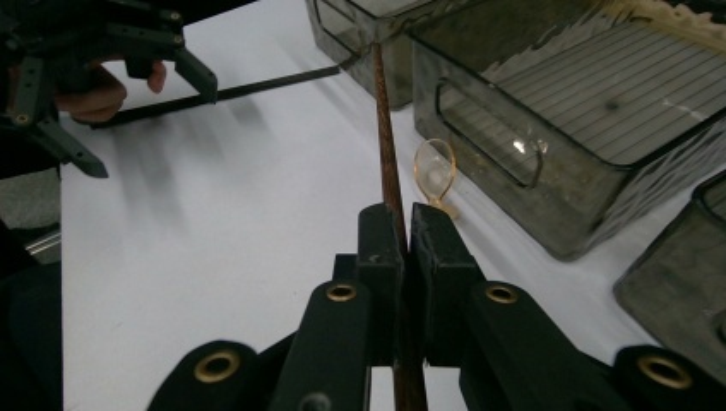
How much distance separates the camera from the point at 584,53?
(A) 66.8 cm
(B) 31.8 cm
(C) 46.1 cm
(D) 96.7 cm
B

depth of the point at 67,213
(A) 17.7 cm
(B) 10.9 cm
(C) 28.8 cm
C

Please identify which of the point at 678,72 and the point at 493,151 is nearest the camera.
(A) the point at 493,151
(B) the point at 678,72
A

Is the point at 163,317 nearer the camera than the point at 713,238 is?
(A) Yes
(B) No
B

